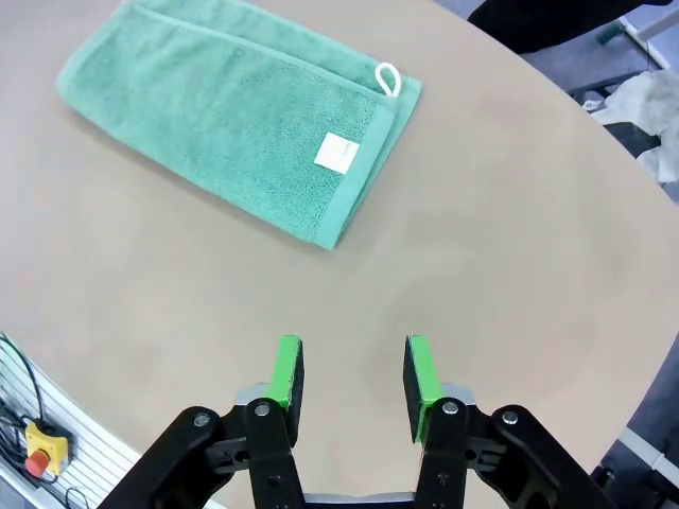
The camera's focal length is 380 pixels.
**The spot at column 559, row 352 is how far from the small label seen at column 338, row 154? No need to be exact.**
0.31 meters

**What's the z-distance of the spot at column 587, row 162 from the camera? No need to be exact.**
0.34 meters

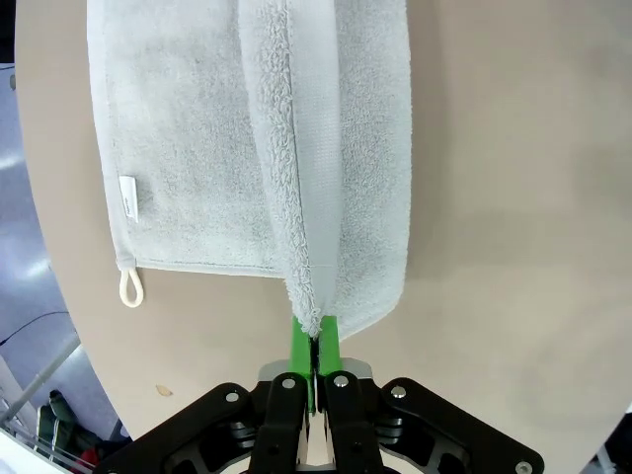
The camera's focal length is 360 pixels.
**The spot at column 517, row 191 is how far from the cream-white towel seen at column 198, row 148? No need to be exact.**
0.20 meters

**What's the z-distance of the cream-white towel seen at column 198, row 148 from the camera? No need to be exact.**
0.21 meters

